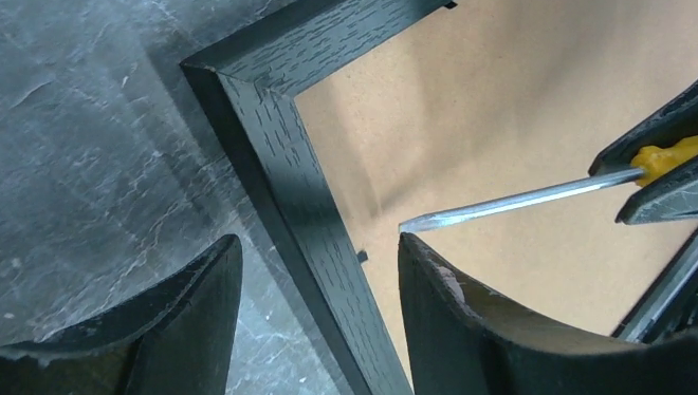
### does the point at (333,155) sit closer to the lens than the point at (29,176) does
No

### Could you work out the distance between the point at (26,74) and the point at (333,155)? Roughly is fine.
3 inches or so.

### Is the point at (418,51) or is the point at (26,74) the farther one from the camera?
The point at (418,51) is further away.

